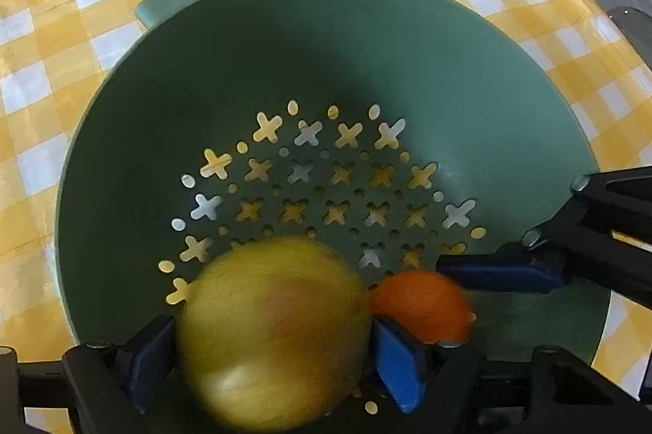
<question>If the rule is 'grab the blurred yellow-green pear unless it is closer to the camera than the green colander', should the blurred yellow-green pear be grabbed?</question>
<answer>no</answer>
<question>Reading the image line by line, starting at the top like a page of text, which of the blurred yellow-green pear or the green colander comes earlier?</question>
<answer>the green colander</answer>
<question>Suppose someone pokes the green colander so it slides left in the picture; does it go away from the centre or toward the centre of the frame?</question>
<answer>away from the centre</answer>
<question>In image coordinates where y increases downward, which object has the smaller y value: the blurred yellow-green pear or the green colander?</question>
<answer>the green colander</answer>
